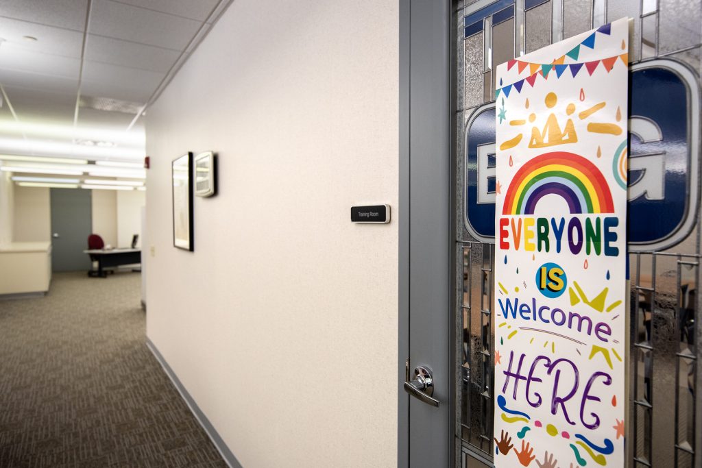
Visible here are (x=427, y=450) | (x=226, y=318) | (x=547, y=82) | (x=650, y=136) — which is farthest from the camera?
(x=226, y=318)

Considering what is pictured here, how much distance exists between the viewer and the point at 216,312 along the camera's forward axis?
2303 mm

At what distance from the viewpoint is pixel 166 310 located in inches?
136

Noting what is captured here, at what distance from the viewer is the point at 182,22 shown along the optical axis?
2.21 metres

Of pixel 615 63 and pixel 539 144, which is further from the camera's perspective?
pixel 539 144

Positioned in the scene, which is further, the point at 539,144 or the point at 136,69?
the point at 136,69

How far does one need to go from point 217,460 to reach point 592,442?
204cm

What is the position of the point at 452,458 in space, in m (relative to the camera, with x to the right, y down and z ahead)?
(0.23, 0.50, 0.93)

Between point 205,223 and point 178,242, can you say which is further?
point 178,242

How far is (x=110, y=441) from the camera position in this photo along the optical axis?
2.36 m

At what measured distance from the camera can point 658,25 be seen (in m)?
0.59

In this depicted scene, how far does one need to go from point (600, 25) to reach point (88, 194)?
12.5 meters

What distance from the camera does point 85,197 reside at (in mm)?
10758

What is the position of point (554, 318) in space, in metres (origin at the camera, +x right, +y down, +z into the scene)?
(0.36, 0.15, 0.73)

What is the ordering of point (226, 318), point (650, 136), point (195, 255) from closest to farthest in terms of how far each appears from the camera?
point (650, 136) → point (226, 318) → point (195, 255)

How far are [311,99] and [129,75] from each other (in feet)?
7.67

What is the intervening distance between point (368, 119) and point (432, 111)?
0.26 meters

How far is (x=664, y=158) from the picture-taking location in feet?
1.94

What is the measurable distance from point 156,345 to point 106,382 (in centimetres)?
63

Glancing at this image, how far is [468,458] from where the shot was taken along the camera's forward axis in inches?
35.5

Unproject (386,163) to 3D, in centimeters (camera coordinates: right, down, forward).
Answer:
(9, -19, 109)

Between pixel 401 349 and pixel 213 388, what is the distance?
1.73 meters

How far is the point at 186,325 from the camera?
113 inches
